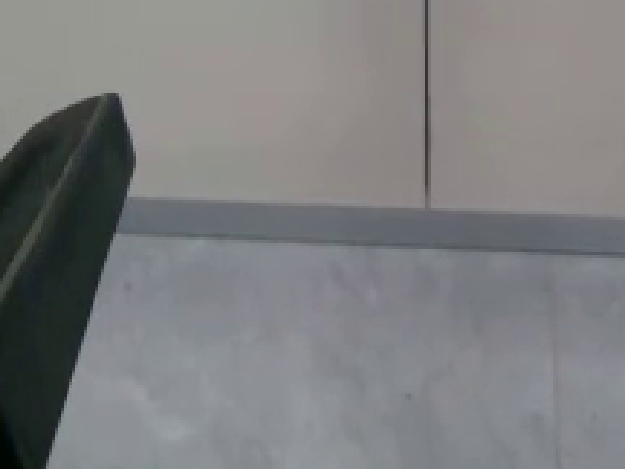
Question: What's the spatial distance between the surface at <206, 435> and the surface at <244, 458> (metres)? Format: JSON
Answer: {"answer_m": 0.045}

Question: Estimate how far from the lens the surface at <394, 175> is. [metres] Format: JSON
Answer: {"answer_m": 0.858}

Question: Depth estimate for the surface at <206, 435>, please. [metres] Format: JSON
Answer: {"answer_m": 0.880}

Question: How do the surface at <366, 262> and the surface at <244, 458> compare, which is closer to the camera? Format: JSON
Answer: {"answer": "surface at <244, 458>"}

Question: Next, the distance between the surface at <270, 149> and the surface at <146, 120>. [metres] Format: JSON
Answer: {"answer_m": 0.114}

